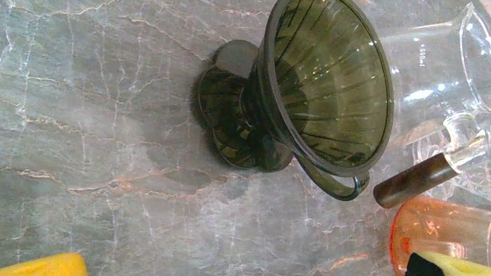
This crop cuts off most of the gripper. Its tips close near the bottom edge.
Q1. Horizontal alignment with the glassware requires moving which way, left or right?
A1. Right.

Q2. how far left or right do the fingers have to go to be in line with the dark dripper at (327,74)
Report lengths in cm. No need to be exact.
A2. From here, 5 centimeters to the right.

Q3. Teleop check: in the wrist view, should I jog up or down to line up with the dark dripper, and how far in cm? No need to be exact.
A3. It's 2 centimeters up.

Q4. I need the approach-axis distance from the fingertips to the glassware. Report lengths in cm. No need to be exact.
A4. The glassware is 31 centimeters ahead.

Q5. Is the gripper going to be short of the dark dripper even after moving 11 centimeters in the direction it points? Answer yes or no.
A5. Yes.

